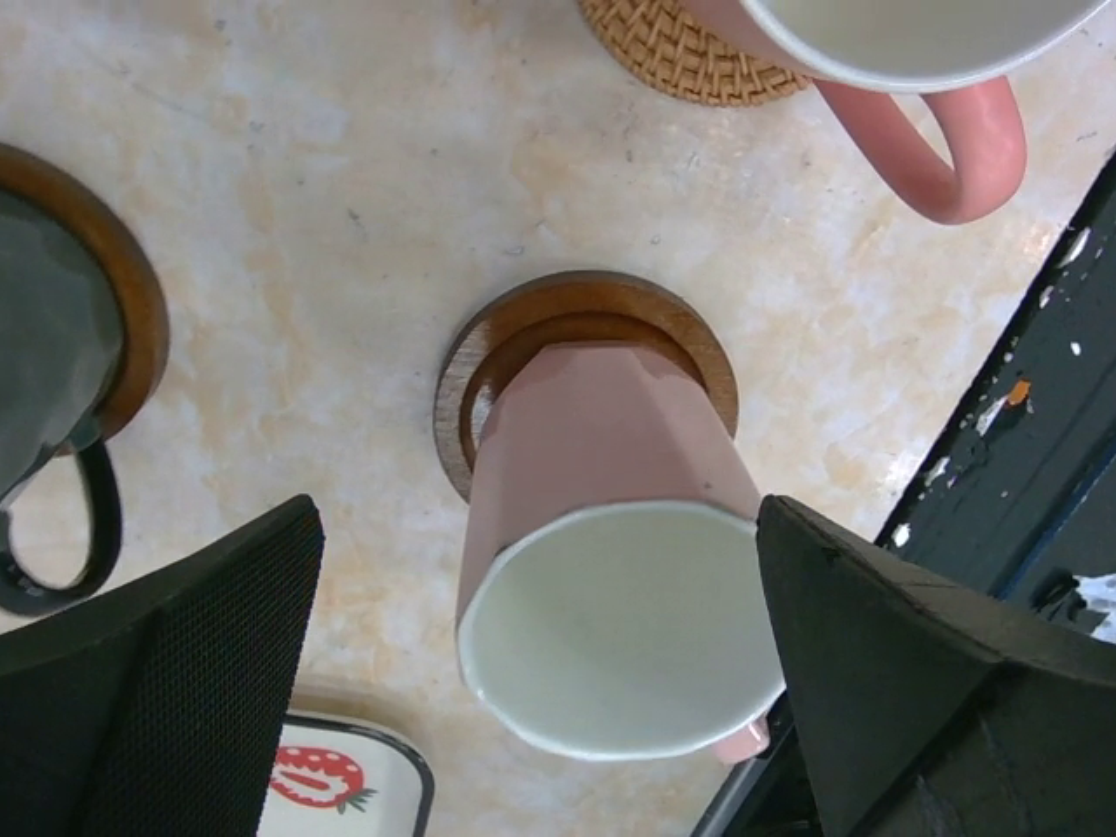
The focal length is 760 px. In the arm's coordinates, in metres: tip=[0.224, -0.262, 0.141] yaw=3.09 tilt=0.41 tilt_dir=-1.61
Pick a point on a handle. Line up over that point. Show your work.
Handle: pixel (954, 192)
Where the gripper would land: (539, 487)
Error right in the picture ≈ 0.086 m
Error up in the picture ≈ 0.058 m
Picture right, in the arm's axes = (cos(yaw), sin(yaw)) = (cos(3.09), sin(3.09)) = (-0.999, 0.052)
Picture up, in the arm's axes = (-sin(yaw), cos(yaw)) = (-0.052, -0.999)
Move = error right × picture right + error up × picture up = 0.086 × (-0.999, 0.052) + 0.058 × (-0.052, -0.999) = (-0.089, -0.053) m
Target = tip + move = (0.224, -0.262) + (-0.089, -0.053) = (0.135, -0.315) m
Distance to move = √((-0.089)² + (-0.053)²) = 0.104 m
Lined up before the move (within 0.02 m)? 0.104 ≥ 0.02, so no
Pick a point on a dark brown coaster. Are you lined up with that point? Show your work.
Dark brown coaster: pixel (579, 306)
Where the gripper would land: (539, 487)
Error right in the picture ≈ 0.013 m
Error up in the picture ≈ 0.006 m
Picture right, in the arm's axes = (cos(yaw), sin(yaw)) = (cos(3.09), sin(3.09)) = (-0.999, 0.052)
Picture up, in the arm's axes = (-sin(yaw), cos(yaw)) = (-0.052, -0.999)
Move = error right × picture right + error up × picture up = 0.013 × (-0.999, 0.052) + 0.006 × (-0.052, -0.999) = (-0.013, -0.005) m
Target = tip + move = (0.224, -0.262) + (-0.013, -0.005) = (0.211, -0.267) m
Distance to move = √((-0.013)² + (-0.005)²) = 0.014 m
Lined up (within 0.02 m)? 0.014 < 0.02, so yes
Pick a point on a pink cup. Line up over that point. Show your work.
Pink cup: pixel (935, 47)
Where the gripper would land: (539, 487)
Error right in the picture ≈ 0.067 m
Error up in the picture ≈ 0.084 m
Picture right, in the arm's axes = (cos(yaw), sin(yaw)) = (cos(3.09), sin(3.09)) = (-0.999, 0.052)
Picture up, in the arm's axes = (-sin(yaw), cos(yaw)) = (-0.052, -0.999)
Move = error right × picture right + error up × picture up = 0.067 × (-0.999, 0.052) + 0.084 × (-0.052, -0.999) = (-0.071, -0.080) m
Target = tip + move = (0.224, -0.262) + (-0.071, -0.080) = (0.153, -0.342) m
Distance to move = √((-0.071)² + (-0.080)²) = 0.107 m
Lined up before the move (within 0.02 m)? 0.107 ≥ 0.02, so no
